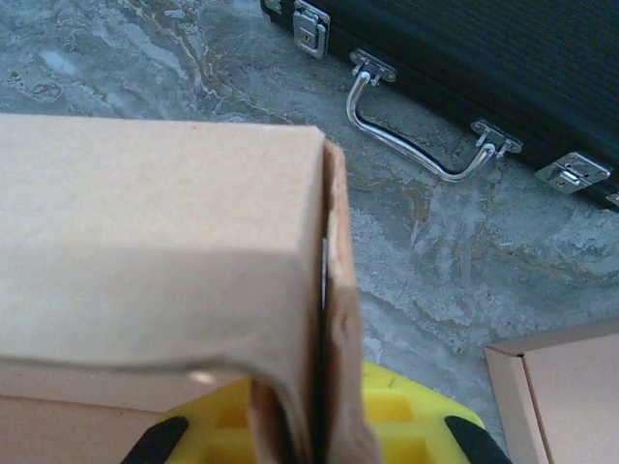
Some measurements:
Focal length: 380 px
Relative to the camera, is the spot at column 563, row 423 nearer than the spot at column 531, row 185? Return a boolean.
true
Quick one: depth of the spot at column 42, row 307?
approximately 65 mm
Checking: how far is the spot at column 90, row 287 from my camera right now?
approximately 68 mm
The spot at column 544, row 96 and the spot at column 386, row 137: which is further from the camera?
the spot at column 386, row 137
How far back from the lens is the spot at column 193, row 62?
approximately 288 mm
